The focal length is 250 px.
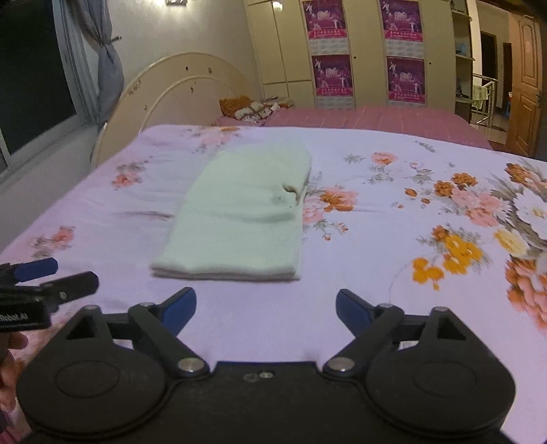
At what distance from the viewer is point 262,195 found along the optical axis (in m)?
0.360

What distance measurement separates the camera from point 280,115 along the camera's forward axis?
77.77 inches

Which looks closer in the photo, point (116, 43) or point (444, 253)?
point (444, 253)

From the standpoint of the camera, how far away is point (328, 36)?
1842 millimetres

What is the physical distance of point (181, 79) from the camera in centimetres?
135.5

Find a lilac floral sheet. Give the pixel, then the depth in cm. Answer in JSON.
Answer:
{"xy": [410, 239], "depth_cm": 29.0}

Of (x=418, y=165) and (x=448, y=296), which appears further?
(x=418, y=165)

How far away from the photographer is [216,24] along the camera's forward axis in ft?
5.109

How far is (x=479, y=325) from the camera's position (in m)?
0.178

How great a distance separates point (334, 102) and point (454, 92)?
1.288 m

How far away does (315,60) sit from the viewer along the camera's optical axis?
2.058 metres

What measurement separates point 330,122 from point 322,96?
931 millimetres

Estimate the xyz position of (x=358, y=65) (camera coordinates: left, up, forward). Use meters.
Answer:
(-0.852, 1.609, 1.950)

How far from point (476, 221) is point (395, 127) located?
128.3 cm

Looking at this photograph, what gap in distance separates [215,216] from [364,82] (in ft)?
8.027

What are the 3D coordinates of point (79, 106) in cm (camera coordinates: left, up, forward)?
(96.6, 65.0, 91.4)

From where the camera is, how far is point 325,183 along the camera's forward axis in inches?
16.34

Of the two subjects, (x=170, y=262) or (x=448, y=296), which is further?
(x=170, y=262)
